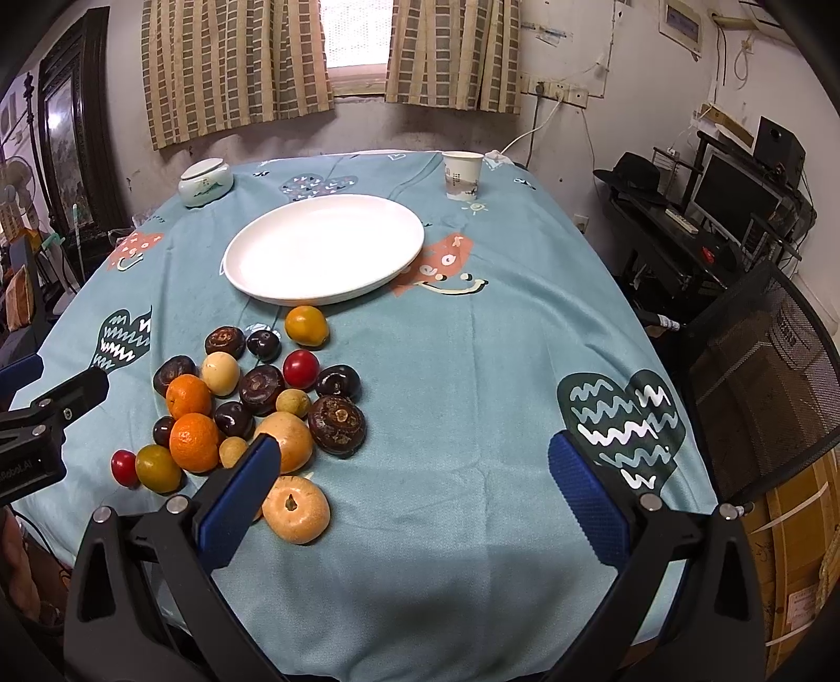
**the dark brown fruit @ (x=336, y=422) how wide**
Something like 4.4 centimeters.

**Which lies at a shorter distance from the camera: the plate or the paper cup?**
It looks like the plate is nearer.

**how far the orange citrus fruit @ (x=193, y=439) from the paper cup @ (x=462, y=167)**
Best guess: 51.5 centimeters.

